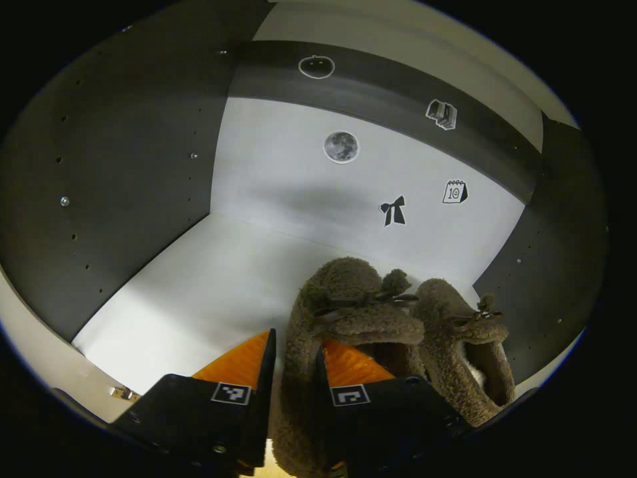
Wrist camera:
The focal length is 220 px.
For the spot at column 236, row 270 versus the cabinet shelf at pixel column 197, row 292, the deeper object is the spot at column 236, row 270.
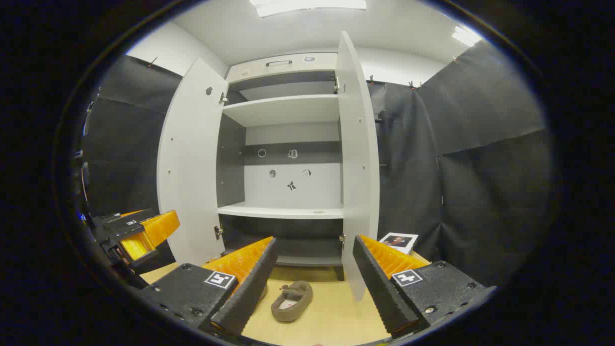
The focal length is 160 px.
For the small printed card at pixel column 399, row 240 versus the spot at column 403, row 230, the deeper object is the spot at column 403, row 230.
